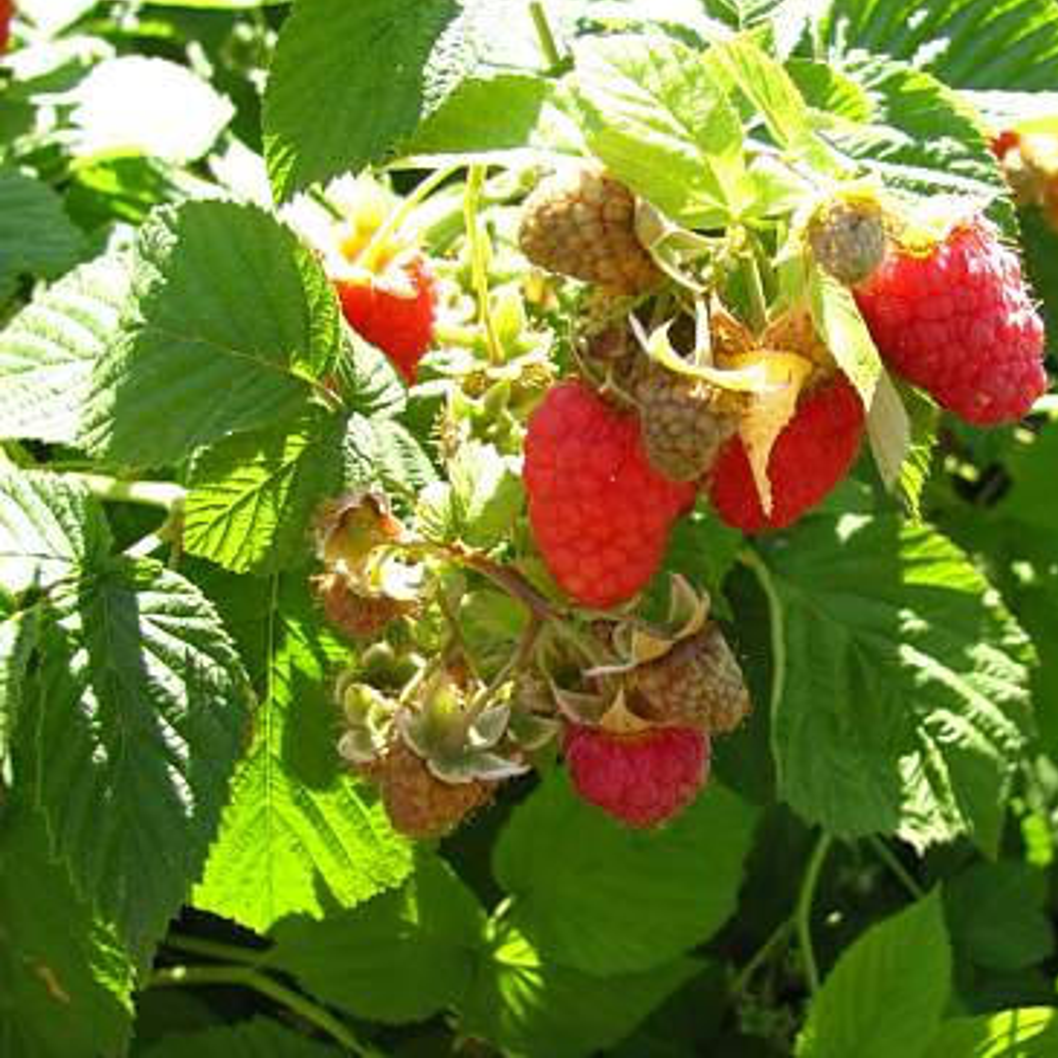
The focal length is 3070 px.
A straight line from the ripe red raspberry at (595, 497) to the cluster of raspberries at (694, 439) would be 1.7 cm long.
In camera coordinates, the unripe green raspberry at (586, 230) has a depth of 31.5 cm.
The green leaf at (131, 737) and the spot at (529, 143) sit about 8.5 cm from each other.
From where the picture was taken, the green leaf at (131, 737) is about 36.0 cm away.
As far as I can tell, the ripe red raspberry at (595, 497) is 32.6 cm from the camera.
The direct distance between the spot at (340, 79) and the spot at (775, 172) works out to 6.3 cm.
